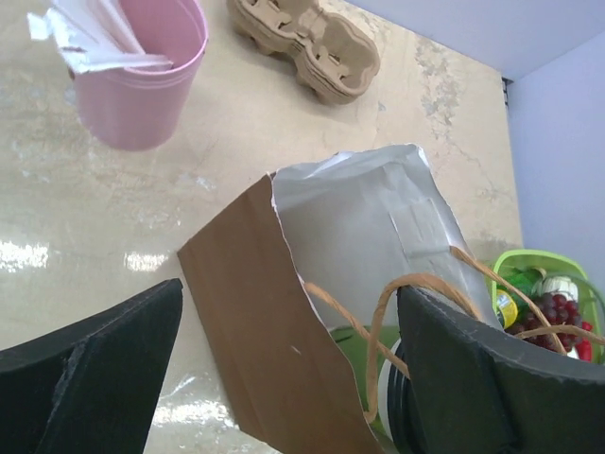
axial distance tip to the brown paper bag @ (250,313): 6.4 centimetres
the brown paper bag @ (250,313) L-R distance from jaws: 3.7 centimetres to the left
